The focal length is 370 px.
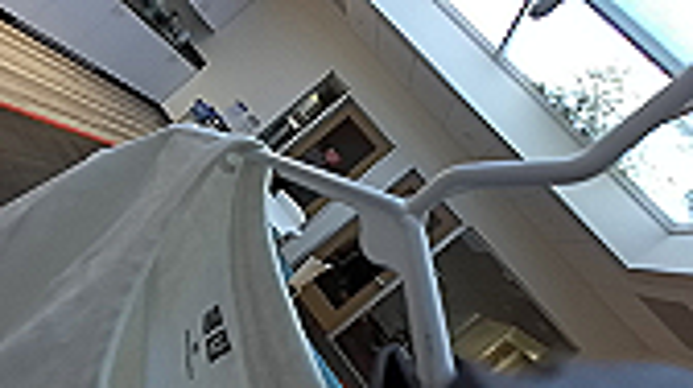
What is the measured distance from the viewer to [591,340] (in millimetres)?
3558

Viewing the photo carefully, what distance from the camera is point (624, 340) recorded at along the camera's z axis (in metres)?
3.525

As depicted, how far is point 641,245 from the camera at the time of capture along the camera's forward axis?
311.5 cm

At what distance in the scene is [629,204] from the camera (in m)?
3.219

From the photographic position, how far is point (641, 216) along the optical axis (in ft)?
10.429

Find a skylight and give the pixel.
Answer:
[624, 97]
